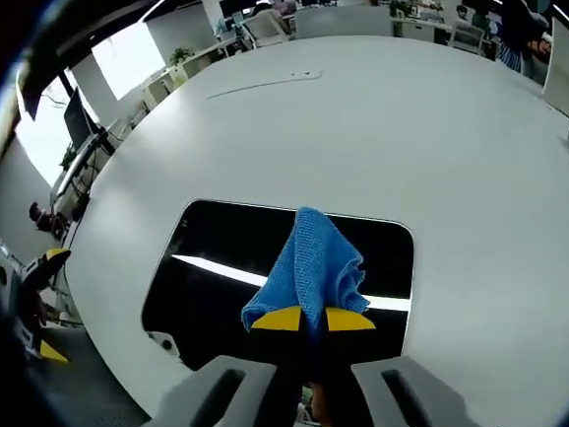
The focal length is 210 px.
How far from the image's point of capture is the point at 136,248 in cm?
22.6

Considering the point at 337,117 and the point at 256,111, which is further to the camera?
the point at 256,111

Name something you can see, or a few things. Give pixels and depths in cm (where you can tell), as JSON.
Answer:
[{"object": "dark rectangular mirror", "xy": [221, 247]}, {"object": "large white table", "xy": [448, 143], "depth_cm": 18.1}, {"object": "blue cleaning cloth", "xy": [310, 261], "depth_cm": 11.3}]

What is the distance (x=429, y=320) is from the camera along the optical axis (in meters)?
0.103

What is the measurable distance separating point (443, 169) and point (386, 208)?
3.47 inches

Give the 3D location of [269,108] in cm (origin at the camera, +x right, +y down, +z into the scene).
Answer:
(-2.8, -17.4, 31.4)

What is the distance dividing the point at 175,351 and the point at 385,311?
17.4 centimetres

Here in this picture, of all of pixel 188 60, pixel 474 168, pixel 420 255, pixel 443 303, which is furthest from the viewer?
pixel 188 60

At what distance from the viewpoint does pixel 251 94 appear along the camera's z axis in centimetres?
38.2

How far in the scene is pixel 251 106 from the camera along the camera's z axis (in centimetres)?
33.9

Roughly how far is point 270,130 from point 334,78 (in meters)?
0.201

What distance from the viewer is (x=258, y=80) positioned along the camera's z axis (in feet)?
1.401

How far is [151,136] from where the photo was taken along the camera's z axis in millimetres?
452

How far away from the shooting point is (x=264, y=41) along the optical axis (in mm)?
1565

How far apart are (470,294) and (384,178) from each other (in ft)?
0.430

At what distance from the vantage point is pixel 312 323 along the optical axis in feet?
0.305

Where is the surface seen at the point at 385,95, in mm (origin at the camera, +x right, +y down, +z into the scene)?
(158, -191, 264)

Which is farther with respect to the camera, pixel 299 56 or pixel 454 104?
pixel 299 56
